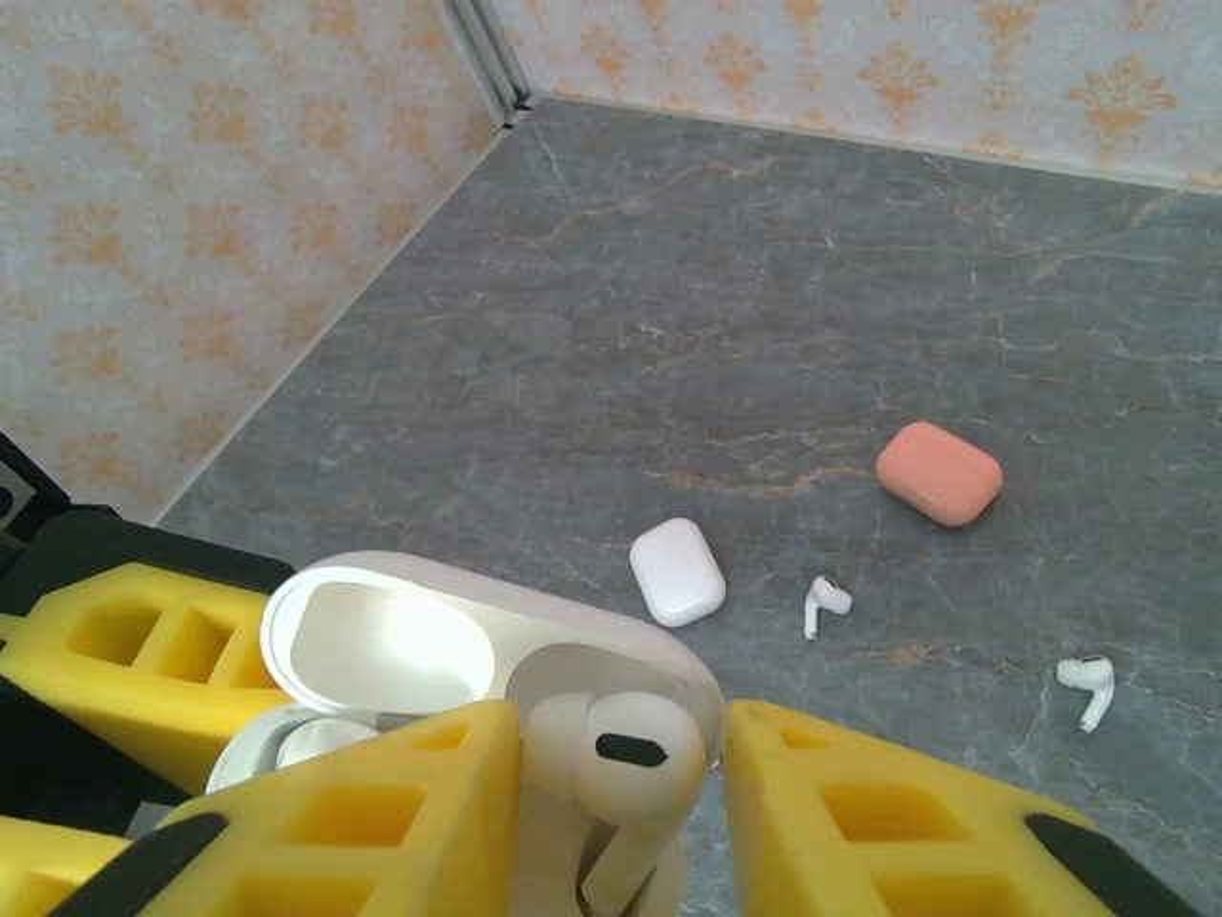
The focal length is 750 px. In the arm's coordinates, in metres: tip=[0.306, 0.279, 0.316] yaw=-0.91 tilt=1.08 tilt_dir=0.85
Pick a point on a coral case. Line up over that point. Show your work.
Coral case: at (940, 472)
Where the gripper would land: (621, 733)
Offset right in the picture ≈ 0.083 m
Offset up in the picture ≈ 0.188 m
Picture right, in the arm's axes = (cos(yaw), sin(yaw)) = (cos(-0.91), sin(-0.91)) = (0.614, -0.790)
Picture up, in the arm's axes = (-sin(yaw), cos(yaw)) = (0.790, 0.614)
Move = offset right × picture right + offset up × picture up = 0.083 × (0.614, -0.790) + 0.188 × (0.790, 0.614) = (0.199, 0.050) m
Goal = tip + move = (0.306, 0.279) + (0.199, 0.050) = (0.505, 0.329) m
Distance to move = √(0.199² + 0.050²) = 0.205 m
Lined up before moving (within 0.02 m)? 0.205 ≥ 0.02, so no
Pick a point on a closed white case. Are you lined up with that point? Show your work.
Closed white case: at (676, 570)
Where the gripper would land: (621, 733)
Offset right in the picture ≈ -0.063 m, ignoring height (the point only appears right of the landing spot because of the viewpoint)
Offset up in the picture ≈ 0.155 m
Picture right, in the arm's axes = (cos(yaw), sin(yaw)) = (cos(-0.91), sin(-0.91)) = (0.614, -0.790)
Picture up, in the arm's axes = (-sin(yaw), cos(yaw)) = (0.790, 0.614)
Move = offset right × picture right + offset up × picture up = -0.063 × (0.614, -0.790) + 0.155 × (0.790, 0.614) = (0.084, 0.145) m
Goal = tip + move = (0.306, 0.279) + (0.084, 0.145) = (0.390, 0.424) m
Distance to move = √(0.084² + 0.145²) = 0.168 m
Lined up (within 0.02 m)? 0.168 ≥ 0.02, so no
